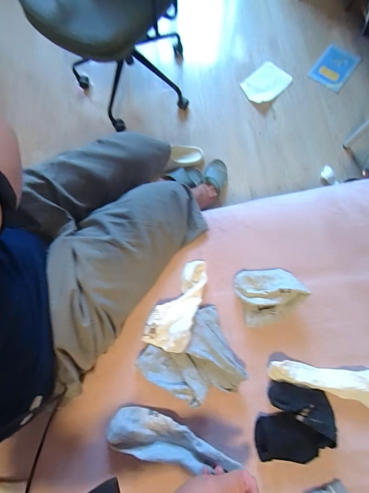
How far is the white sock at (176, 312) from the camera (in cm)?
44.7
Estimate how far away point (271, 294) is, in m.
0.423
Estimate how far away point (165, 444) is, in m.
0.380
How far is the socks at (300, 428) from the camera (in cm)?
39.7
